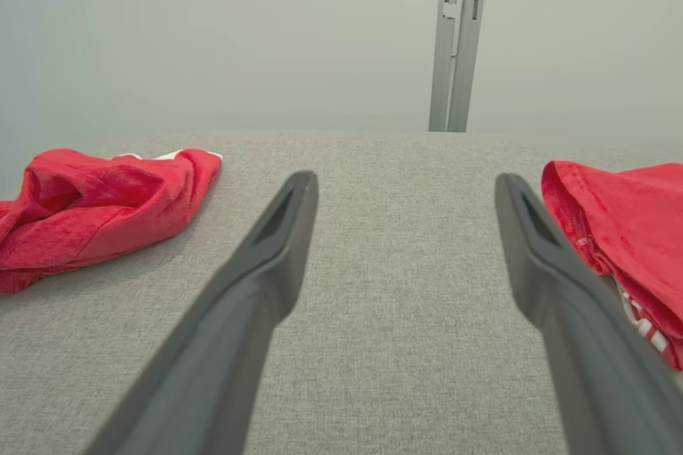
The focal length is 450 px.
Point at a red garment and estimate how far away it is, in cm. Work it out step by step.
Position in the image: (97, 206)
Edges: (34, 158), (73, 268)
Size in the image = sqrt((73 - 34)^2 + (268 - 158)^2) = 117 px
Real size: about 7.4 cm
Distance from the camera = focal length * real size / size in the image = 450 * 7.4 / 117 = 28.5 cm
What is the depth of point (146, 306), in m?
0.28
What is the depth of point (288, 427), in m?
0.22
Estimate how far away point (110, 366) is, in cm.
24.4
